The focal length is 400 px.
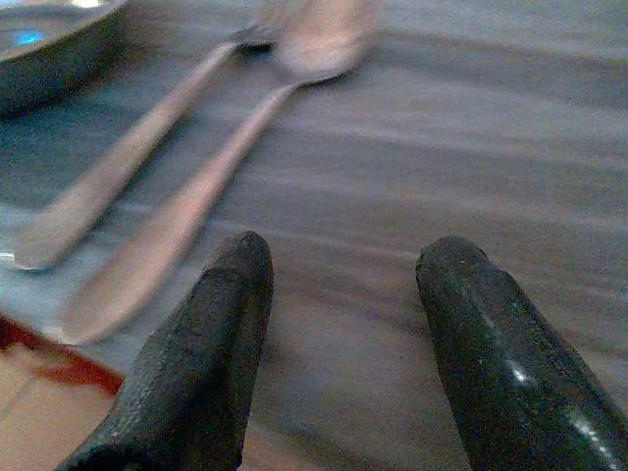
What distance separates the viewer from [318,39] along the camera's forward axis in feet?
0.594

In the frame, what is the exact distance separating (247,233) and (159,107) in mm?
77

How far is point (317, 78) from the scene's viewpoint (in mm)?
168

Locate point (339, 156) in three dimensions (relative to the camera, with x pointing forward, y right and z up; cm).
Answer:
(14.0, 0.8, 2.5)

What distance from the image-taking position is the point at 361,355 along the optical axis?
9.5 cm

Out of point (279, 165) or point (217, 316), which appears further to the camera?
point (279, 165)

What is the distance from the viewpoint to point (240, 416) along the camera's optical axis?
2.94 inches

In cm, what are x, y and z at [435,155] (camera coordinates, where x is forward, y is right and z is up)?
(14.0, 4.2, 2.6)

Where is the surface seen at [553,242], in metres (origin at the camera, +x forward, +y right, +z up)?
(0.116, 0.070, -0.004)

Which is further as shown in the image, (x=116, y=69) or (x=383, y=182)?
(x=116, y=69)

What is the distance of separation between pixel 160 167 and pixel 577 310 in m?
0.132

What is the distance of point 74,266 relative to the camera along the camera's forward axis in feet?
0.368

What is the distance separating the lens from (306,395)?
0.090 m

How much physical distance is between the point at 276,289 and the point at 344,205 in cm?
3.6

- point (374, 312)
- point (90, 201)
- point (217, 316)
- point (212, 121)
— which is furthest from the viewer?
point (212, 121)

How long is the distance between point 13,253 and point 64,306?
2.8 centimetres

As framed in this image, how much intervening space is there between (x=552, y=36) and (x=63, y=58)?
0.700 ft

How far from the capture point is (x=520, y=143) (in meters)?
0.143

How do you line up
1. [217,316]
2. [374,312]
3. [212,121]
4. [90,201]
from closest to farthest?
[217,316] → [374,312] → [90,201] → [212,121]

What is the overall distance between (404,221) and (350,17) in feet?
0.405

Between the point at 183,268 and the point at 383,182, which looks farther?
the point at 383,182

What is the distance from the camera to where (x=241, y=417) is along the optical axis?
7.6 centimetres

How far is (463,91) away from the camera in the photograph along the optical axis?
0.536 feet
